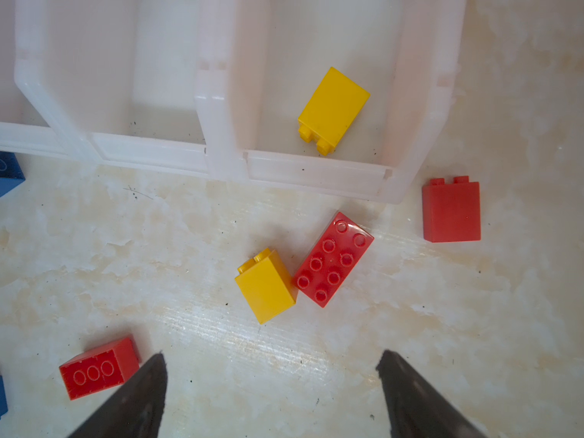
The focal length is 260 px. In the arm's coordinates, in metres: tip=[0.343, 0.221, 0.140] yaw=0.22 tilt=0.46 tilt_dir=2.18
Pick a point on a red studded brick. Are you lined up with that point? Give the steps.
Red studded brick: at (334, 260)
Where the gripper would land: (295, 284)
Error right in the picture ~ 0.028 m
Error up in the picture ~ 0.017 m
Picture right, in the arm's axes = (cos(yaw), sin(yaw)) = (cos(0.22), sin(0.22)) = (0.976, 0.218)
Picture up, in the arm's axes = (-sin(yaw), cos(yaw)) = (-0.218, 0.976)
Move = error right * picture right + error up * picture up = 0.028 * (0.976, 0.218) + 0.017 * (-0.218, 0.976) = (0.024, 0.023) m
Target = tip + move = (0.343, 0.221) + (0.024, 0.023) = (0.367, 0.244) m
Distance to move = sqrt(0.024**2 + 0.023**2) = 0.033 m
Lined up (within 0.02 m)? 0.033 >= 0.02, so no
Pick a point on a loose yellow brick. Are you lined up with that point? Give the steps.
Loose yellow brick: at (266, 285)
Where the gripper would land: (295, 284)
Error right in the picture ~ -0.021 m
Error up in the picture ~ 0.002 m
Picture right, in the arm's axes = (cos(yaw), sin(yaw)) = (cos(0.22), sin(0.22)) = (0.976, 0.218)
Picture up, in the arm's axes = (-sin(yaw), cos(yaw)) = (-0.218, 0.976)
Move = error right * picture right + error up * picture up = -0.021 * (0.976, 0.218) + 0.002 * (-0.218, 0.976) = (-0.021, -0.003) m
Target = tip + move = (0.343, 0.221) + (-0.021, -0.003) = (0.322, 0.218) m
Distance to move = sqrt((-0.021)**2 + (-0.003)**2) = 0.021 m
Lined up (within 0.02 m)? 0.021 >= 0.02, so no
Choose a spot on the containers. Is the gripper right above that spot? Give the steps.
Containers: at (147, 154)
Where the gripper would land: (295, 284)
Error right in the picture ~ -0.108 m
Error up in the picture ~ 0.093 m
Picture right, in the arm's axes = (cos(yaw), sin(yaw)) = (cos(0.22), sin(0.22)) = (0.976, 0.218)
Picture up, in the arm's axes = (-sin(yaw), cos(yaw)) = (-0.218, 0.976)
Move = error right * picture right + error up * picture up = -0.108 * (0.976, 0.218) + 0.093 * (-0.218, 0.976) = (-0.126, 0.067) m
Target = tip + move = (0.343, 0.221) + (-0.126, 0.067) = (0.217, 0.288) m
Distance to move = sqrt((-0.126)**2 + 0.067**2) = 0.143 m
Lined up (within 0.02 m)? 0.143 >= 0.02, so no
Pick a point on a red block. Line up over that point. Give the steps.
Red block: at (451, 212)
Where the gripper would land: (295, 284)
Error right in the picture ~ 0.109 m
Error up in the picture ~ 0.051 m
Picture right, in the arm's axes = (cos(yaw), sin(yaw)) = (cos(0.22), sin(0.22)) = (0.976, 0.218)
Picture up, in the arm's axes = (-sin(yaw), cos(yaw)) = (-0.218, 0.976)
Move = error right * picture right + error up * picture up = 0.109 * (0.976, 0.218) + 0.051 * (-0.218, 0.976) = (0.095, 0.074) m
Target = tip + move = (0.343, 0.221) + (0.095, 0.074) = (0.438, 0.295) m
Distance to move = sqrt(0.095**2 + 0.074**2) = 0.120 m
Lined up before moving (within 0.02 m)? 0.120 >= 0.02, so no
